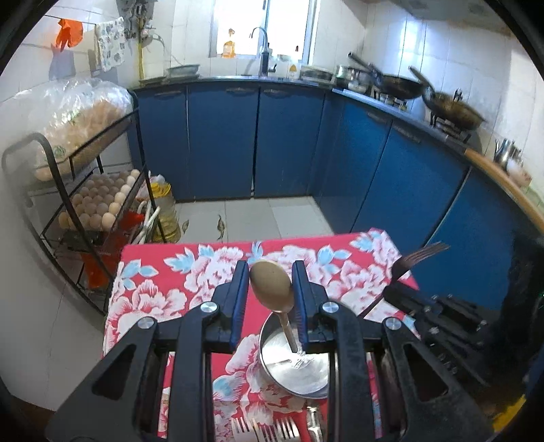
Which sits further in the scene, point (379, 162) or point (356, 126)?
point (356, 126)

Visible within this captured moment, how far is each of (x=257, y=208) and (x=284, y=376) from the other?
1.183 metres

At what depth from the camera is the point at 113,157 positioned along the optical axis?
802mm

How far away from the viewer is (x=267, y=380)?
20.6 centimetres

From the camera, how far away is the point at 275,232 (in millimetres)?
1215

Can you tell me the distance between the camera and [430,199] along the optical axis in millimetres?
530

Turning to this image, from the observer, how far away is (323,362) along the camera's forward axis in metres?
0.224

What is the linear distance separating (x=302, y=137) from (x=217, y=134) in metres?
0.495

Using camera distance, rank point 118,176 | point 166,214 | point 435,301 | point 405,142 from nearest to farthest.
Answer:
point 435,301 → point 118,176 → point 405,142 → point 166,214

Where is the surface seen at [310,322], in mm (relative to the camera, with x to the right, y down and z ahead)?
(17, 41, 73)

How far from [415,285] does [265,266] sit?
382 mm

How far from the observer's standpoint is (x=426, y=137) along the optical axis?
50.7 cm

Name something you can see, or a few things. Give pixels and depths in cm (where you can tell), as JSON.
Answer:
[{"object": "steel bowl", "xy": [296, 367], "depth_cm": 21.9}, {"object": "red floral tablecloth", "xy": [190, 272], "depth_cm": 32.2}, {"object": "wooden spoon", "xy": [272, 289], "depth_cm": 11.0}, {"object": "black wire rack", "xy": [85, 190]}]

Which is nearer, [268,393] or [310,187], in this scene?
[268,393]

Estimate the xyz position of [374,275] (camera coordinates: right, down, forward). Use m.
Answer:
(0.201, 0.110, 0.348)

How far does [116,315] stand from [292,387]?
0.910 ft

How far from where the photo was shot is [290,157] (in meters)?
1.253

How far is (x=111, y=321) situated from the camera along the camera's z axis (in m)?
0.225
